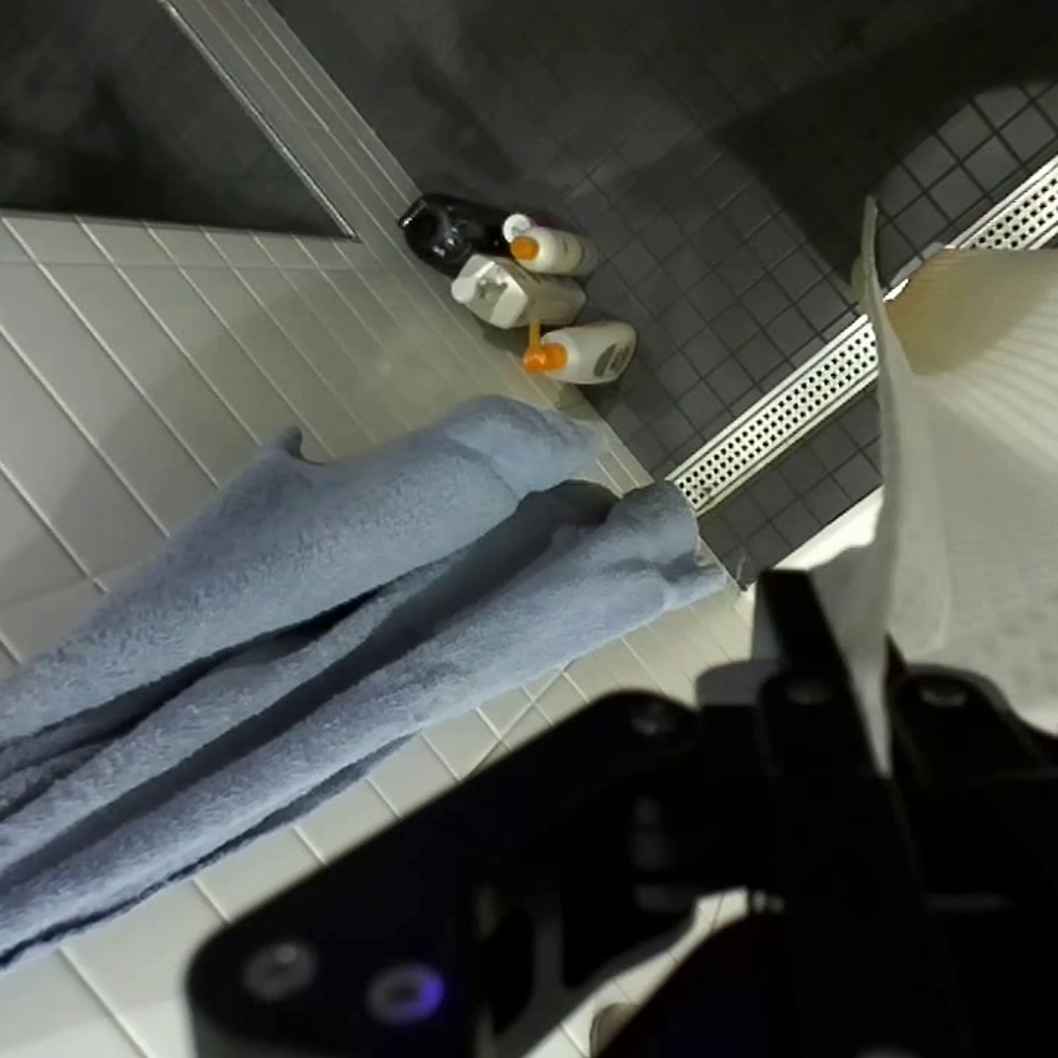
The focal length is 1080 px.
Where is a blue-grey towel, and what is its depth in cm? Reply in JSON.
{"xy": [387, 582], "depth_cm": 57.8}
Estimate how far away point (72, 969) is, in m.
0.459
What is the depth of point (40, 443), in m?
0.634
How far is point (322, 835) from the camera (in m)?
0.618
